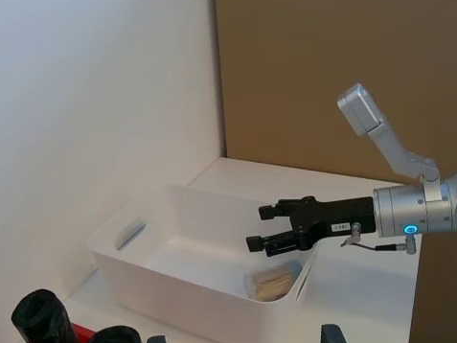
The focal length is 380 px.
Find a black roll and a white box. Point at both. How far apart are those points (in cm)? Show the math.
Black roll: at (40, 319), depth: about 35.3 cm
White box: at (172, 255), depth: about 66.4 cm
Gap across the image: about 8.5 cm
Depth gap = 66.4 - 35.3 = 31.1 cm
Total distance = sqrt(gap across the image^2 + depth gap^2) = sqrt(8.5^2 + 31.1^2) = 32.2 cm
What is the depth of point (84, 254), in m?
0.621
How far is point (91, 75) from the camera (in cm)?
56.2
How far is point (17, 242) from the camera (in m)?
0.503
